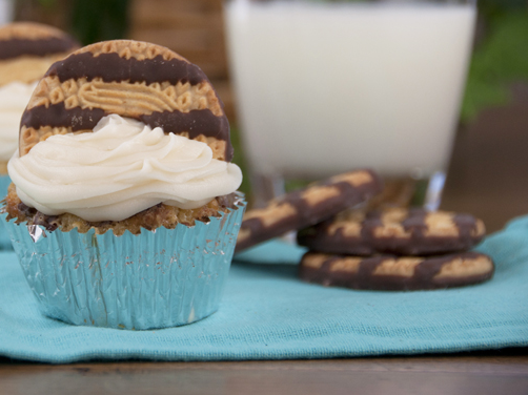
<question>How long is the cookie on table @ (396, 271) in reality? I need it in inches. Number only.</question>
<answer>2.2</answer>
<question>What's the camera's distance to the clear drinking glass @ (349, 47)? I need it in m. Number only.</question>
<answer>0.479</answer>
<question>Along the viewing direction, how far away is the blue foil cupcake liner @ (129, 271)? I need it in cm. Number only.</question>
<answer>33.7</answer>
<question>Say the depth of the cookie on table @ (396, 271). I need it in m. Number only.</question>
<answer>0.364</answer>
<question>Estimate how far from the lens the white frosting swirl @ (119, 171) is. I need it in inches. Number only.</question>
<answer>12.9</answer>
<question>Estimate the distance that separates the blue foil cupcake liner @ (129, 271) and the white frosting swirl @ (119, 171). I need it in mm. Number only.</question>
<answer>29</answer>
